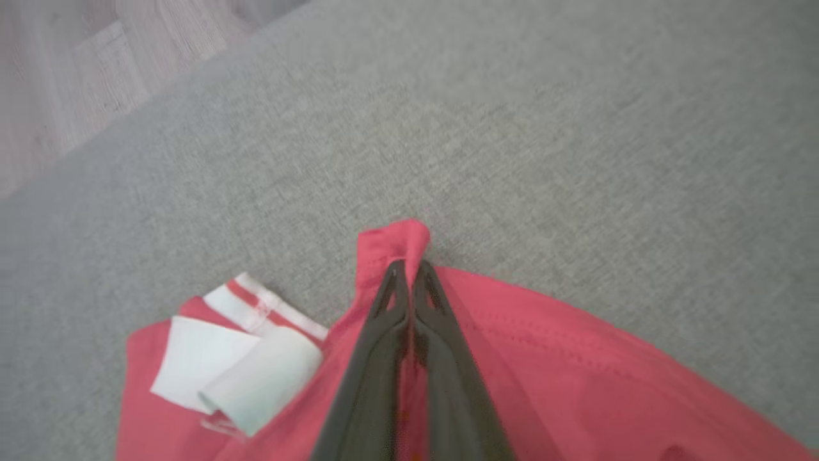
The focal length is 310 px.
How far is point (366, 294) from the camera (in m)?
0.109
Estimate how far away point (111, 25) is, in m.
0.658
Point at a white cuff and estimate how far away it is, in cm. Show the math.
Position in the image: (237, 368)
Endpoints: (244, 356), (286, 403)
Size in the image = sqrt((286 - 244)^2 + (403 - 356)^2) = 63 px
Real size: about 2.1 cm
Distance from the camera = focal length * real size / size in the image = 310 * 2.1 / 63 = 10.3 cm
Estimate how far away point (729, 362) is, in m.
0.096
